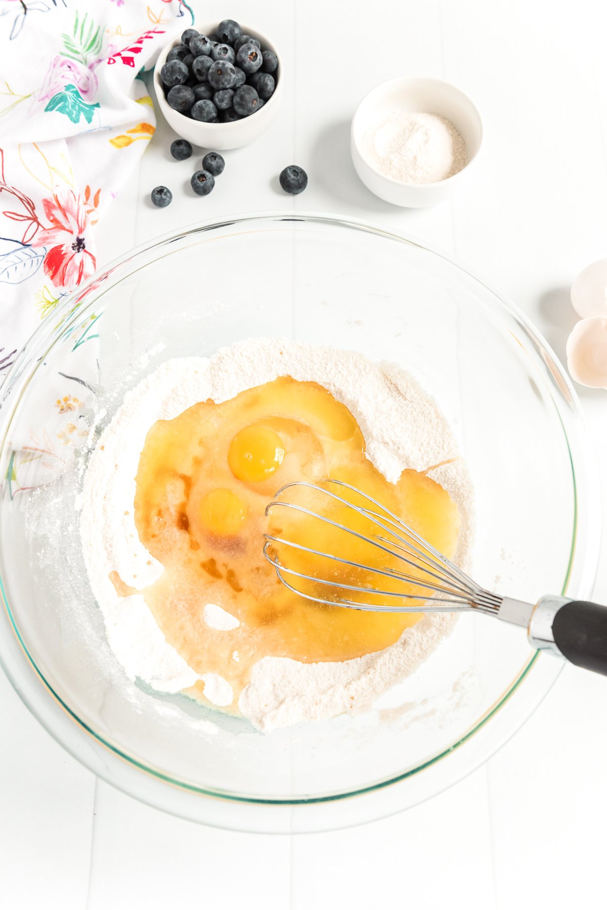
<question>How far apart are the small white bowl of blueberries at <219, 85> and the white ceramic bowl at <415, 102> in real space, point to point? A rough figure will do. Write numbers in words.</question>
<answer>twelve centimetres</answer>
<question>Can you measure the spot at <142, 505> to the wire whisk at <393, 547>? A rough figure will do. Write numbers in words.</question>
<answer>fourteen centimetres</answer>
<question>need distance the spot at <543, 109> to the spot at <250, 221>
A rough figure will do. Write numbers in words.</question>
<answer>twenty-one centimetres</answer>
<question>Depth reading at the white ceramic bowl at <415, 102>? A rough figure will do. Write numbers in words.</question>
<answer>fifty-five centimetres</answer>
<question>What depth would a depth sensor at the camera report for the small white bowl of blueberries at <219, 85>? A rough figure will do. Write numbers in words.</question>
<answer>fifty-two centimetres</answer>
